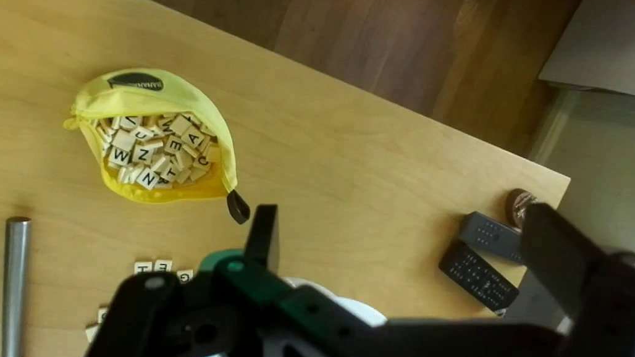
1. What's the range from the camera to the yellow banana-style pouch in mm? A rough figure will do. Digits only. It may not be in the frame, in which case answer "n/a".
453
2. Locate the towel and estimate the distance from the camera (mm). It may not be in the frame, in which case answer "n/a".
n/a
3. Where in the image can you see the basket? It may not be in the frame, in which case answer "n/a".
n/a
